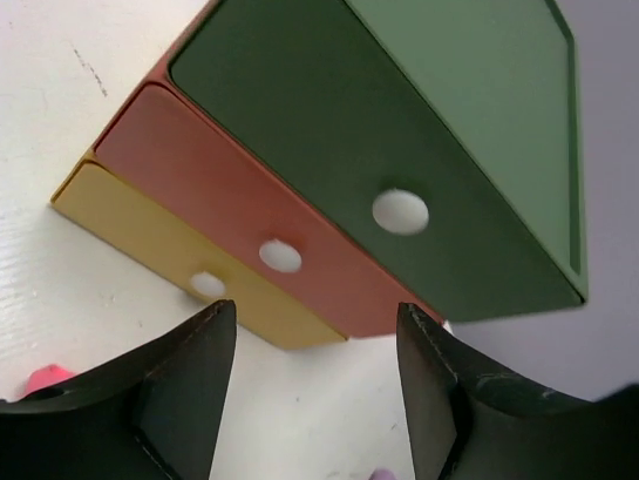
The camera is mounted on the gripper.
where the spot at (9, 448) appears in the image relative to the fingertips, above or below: below
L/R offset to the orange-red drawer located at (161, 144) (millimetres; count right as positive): -66
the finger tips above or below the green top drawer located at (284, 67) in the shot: below
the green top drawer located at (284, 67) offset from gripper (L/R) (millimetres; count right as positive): -10
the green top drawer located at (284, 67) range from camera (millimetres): 145
